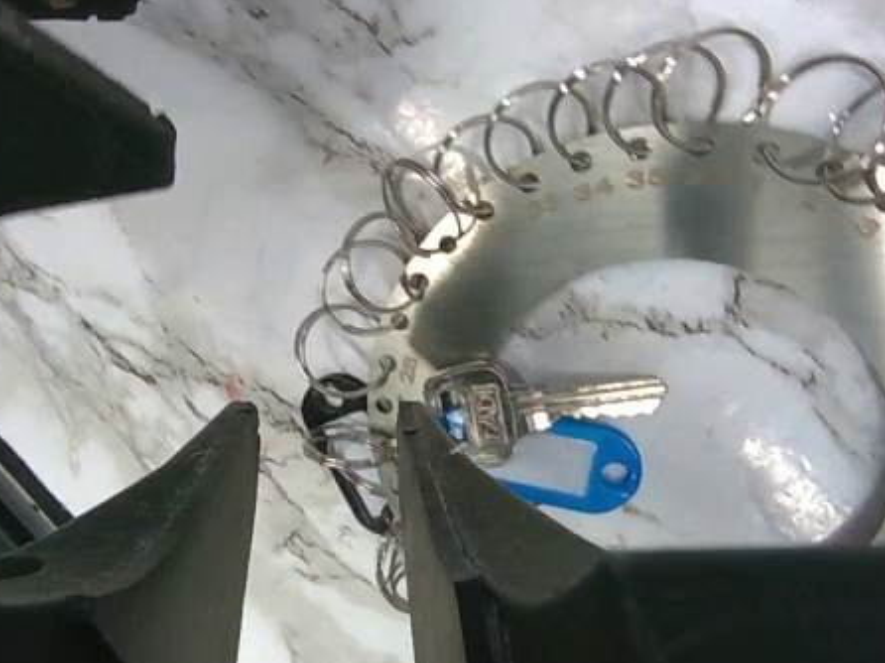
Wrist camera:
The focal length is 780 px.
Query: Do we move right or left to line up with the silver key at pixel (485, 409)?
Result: Right
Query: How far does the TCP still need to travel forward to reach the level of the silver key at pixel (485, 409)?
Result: About 18 millimetres
